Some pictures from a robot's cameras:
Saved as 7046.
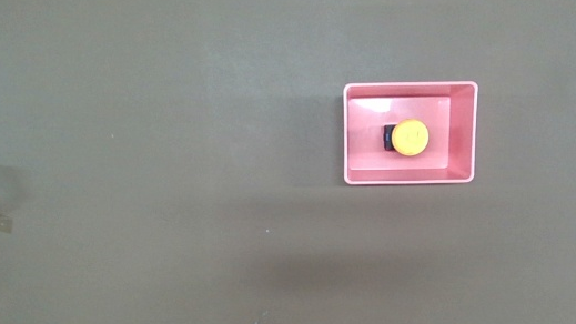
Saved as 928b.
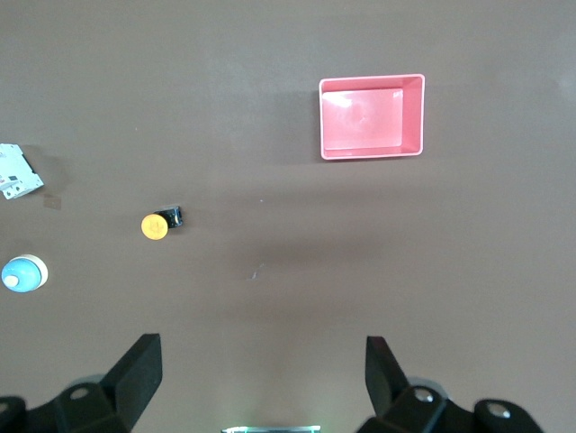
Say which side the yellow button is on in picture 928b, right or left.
left
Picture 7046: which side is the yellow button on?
right
